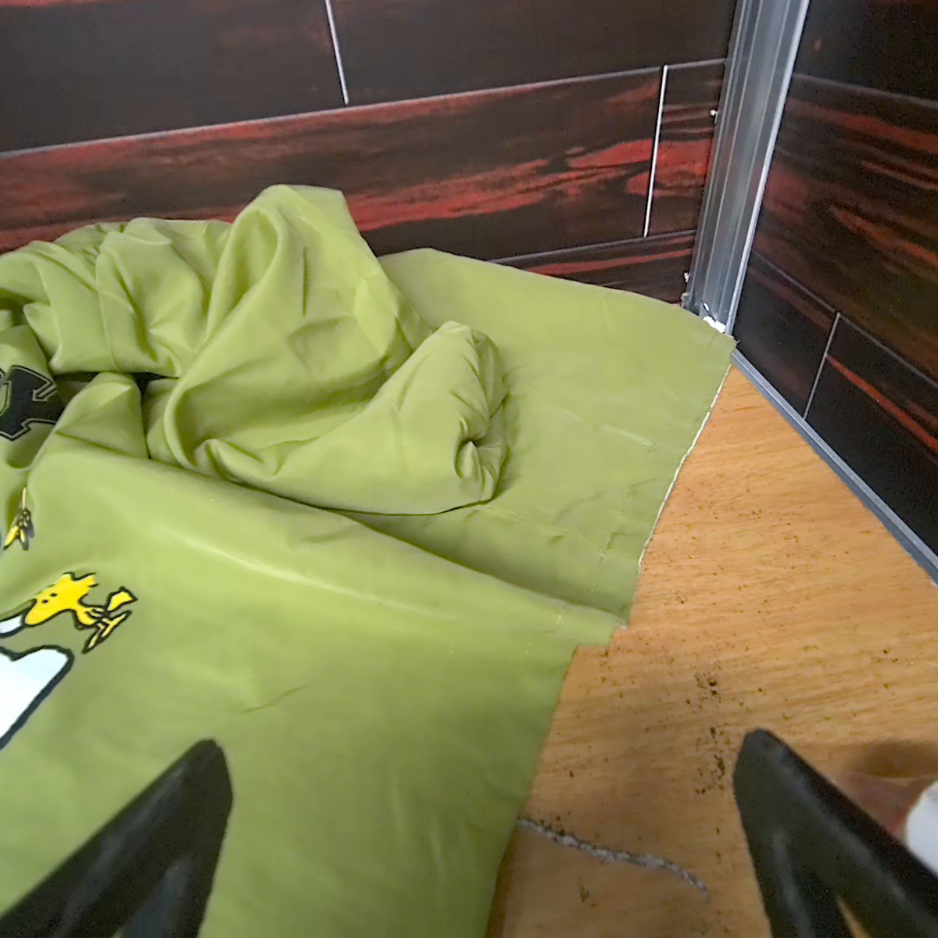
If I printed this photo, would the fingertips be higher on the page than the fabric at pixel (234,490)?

no

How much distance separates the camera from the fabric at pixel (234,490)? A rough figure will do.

23 centimeters

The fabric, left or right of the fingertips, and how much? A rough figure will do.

10 centimeters to the left

